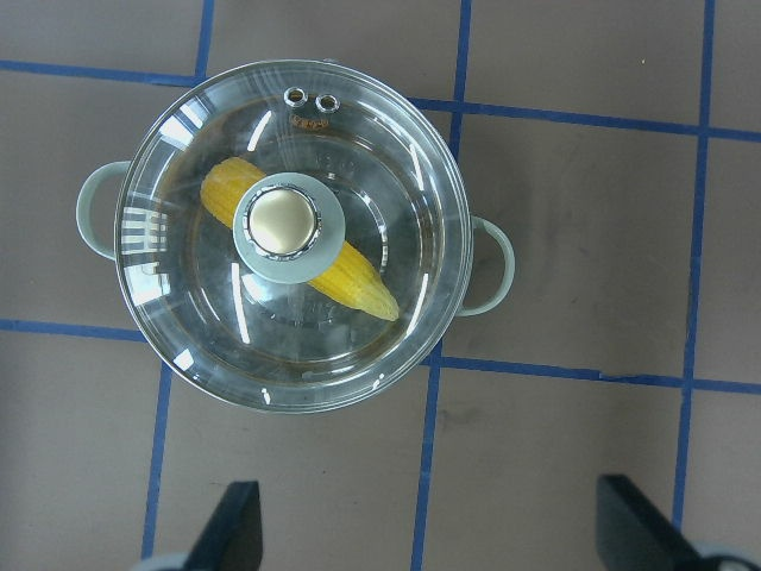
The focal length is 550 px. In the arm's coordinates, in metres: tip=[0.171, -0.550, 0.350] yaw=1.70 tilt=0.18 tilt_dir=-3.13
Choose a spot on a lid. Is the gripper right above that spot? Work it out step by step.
Lid: pixel (250, 332)
Where the gripper would land: (390, 381)
Error right in the picture ~ -0.115 m
Error up in the picture ~ 0.047 m
Picture right, in the arm's axes = (cos(yaw), sin(yaw)) = (cos(1.70), sin(1.70)) = (-0.129, 0.992)
Picture up, in the arm's axes = (-sin(yaw), cos(yaw)) = (-0.992, -0.129)
Move = error right * picture right + error up * picture up = -0.115 * (-0.129, 0.992) + 0.047 * (-0.992, -0.129) = (-0.032, -0.120) m
New position = tip + move = (0.171, -0.550) + (-0.032, -0.120) = (0.139, -0.670) m
Distance to move = sqrt((-0.032)**2 + (-0.120)**2) = 0.124 m
Lined up (within 0.02 m)? 0.124 >= 0.02, so no
